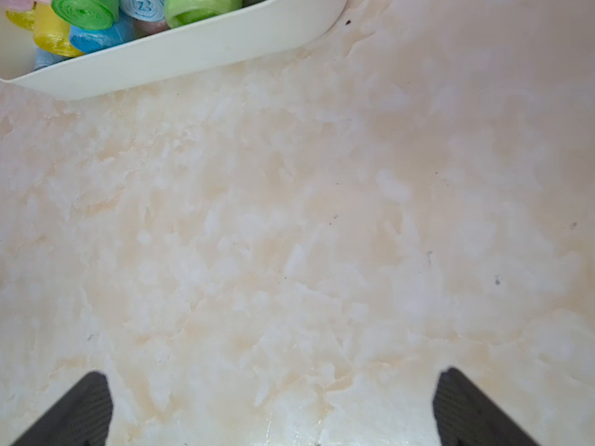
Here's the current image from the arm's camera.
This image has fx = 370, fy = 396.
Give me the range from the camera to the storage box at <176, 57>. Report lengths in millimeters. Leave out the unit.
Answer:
280
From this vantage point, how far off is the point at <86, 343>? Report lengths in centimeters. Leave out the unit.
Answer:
36.4
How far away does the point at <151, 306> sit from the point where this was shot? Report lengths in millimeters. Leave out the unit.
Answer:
336
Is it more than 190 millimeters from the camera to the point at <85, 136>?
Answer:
Yes
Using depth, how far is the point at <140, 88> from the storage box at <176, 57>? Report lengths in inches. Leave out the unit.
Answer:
4.0
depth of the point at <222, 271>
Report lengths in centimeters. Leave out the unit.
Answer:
31.0
